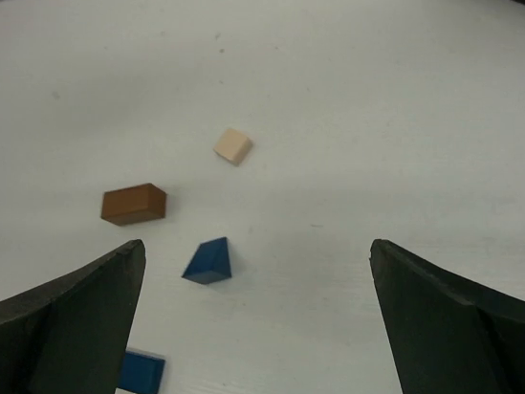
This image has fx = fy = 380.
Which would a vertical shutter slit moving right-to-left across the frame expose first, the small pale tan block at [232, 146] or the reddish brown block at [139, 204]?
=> The small pale tan block
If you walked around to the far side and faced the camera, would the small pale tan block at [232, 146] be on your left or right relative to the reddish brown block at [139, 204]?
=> Left
